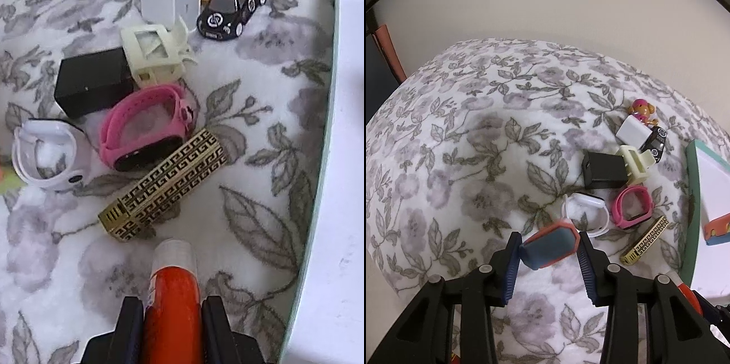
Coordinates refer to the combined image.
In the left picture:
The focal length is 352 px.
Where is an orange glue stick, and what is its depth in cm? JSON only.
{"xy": [171, 326], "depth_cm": 10.5}
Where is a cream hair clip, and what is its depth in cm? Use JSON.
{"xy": [156, 52], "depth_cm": 21.9}
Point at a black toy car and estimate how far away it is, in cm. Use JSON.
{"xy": [233, 4], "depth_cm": 22.0}
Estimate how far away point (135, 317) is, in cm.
10.6
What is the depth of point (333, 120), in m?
0.190
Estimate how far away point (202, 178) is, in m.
0.202
